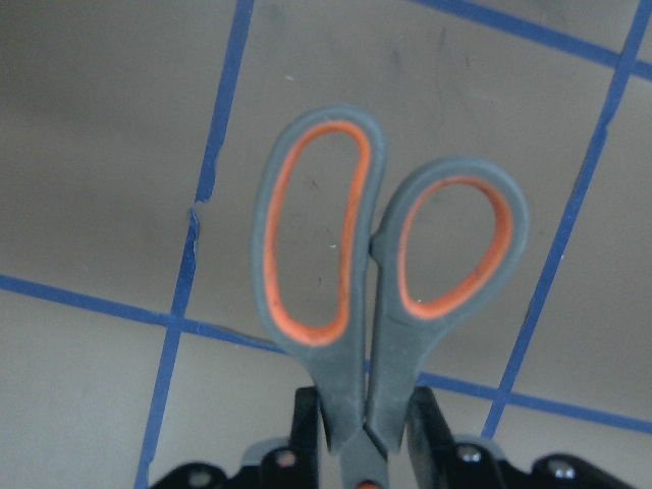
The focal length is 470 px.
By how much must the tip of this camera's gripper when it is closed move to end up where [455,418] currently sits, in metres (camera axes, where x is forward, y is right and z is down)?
(0.185, 0.082, 0.068)

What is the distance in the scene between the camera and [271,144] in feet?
0.972

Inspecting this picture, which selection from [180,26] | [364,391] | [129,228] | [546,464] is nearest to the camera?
[546,464]

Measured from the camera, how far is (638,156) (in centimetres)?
31.0

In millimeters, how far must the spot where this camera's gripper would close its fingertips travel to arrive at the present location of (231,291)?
175

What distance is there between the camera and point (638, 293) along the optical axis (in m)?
0.331

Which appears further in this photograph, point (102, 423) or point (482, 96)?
point (102, 423)

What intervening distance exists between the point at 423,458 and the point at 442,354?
0.211 m

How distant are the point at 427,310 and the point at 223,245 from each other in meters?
0.197

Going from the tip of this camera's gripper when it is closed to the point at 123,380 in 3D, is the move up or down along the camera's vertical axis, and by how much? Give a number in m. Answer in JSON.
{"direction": "down", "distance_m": 0.035}

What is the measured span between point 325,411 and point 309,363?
16 mm

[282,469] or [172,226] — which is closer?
[282,469]

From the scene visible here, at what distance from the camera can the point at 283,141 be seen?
28.3cm

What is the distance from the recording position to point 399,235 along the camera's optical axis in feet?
0.444

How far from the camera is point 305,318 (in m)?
0.322

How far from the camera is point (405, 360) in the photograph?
14.0 cm

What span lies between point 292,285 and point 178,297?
76 millimetres

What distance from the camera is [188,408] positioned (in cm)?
33.2

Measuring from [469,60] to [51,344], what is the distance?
0.329 meters

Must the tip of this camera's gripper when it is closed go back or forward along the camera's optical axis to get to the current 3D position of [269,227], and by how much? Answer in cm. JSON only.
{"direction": "forward", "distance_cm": 13.7}

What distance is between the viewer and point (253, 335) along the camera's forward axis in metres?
0.323

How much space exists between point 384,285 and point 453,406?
24.4 centimetres

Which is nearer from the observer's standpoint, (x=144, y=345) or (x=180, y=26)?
(x=180, y=26)

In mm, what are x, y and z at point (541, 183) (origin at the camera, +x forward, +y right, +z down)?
(311, 141, -41)

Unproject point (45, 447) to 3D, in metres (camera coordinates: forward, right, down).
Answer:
(0.334, -0.200, 0.143)

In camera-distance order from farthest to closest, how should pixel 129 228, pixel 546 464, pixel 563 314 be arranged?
pixel 563 314 > pixel 129 228 > pixel 546 464

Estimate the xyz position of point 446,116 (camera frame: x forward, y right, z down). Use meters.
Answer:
(0.298, 0.075, -0.082)
